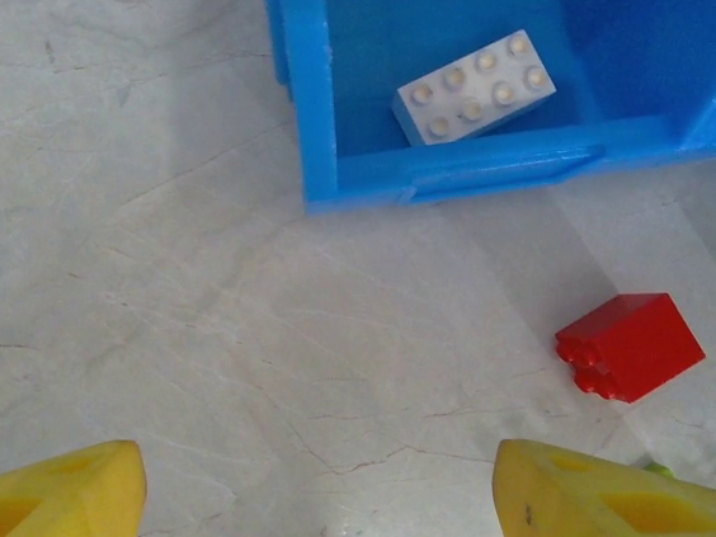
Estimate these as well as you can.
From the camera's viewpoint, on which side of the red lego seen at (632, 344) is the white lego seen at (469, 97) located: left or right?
left
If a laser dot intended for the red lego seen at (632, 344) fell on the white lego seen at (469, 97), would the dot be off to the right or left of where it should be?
left
